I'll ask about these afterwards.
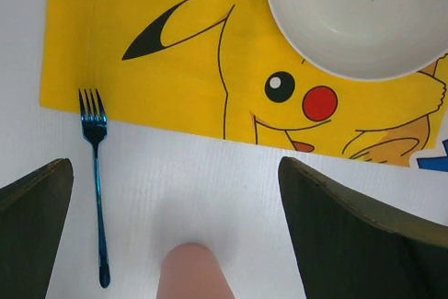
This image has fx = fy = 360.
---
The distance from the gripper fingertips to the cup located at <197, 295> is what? 17.7 cm.
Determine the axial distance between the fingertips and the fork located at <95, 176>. 10.5 cm.
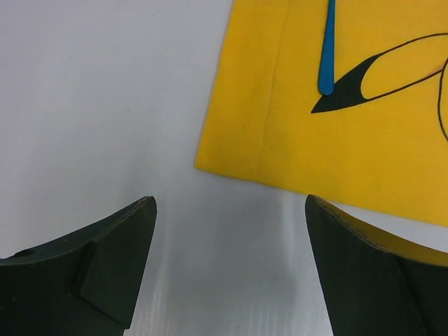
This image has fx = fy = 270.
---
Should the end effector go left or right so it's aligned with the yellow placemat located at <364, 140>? Right.
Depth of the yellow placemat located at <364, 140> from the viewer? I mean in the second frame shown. 18.5 cm.
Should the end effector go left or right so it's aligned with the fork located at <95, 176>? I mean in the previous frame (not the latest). Left.
